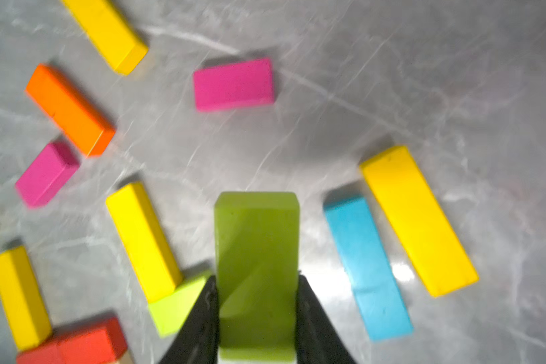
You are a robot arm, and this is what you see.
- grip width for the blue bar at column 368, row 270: 2.8 centimetres
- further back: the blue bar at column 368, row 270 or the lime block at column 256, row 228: the blue bar
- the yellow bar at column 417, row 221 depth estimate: 14.6 centimetres
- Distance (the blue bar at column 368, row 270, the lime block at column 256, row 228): 11.9 centimetres
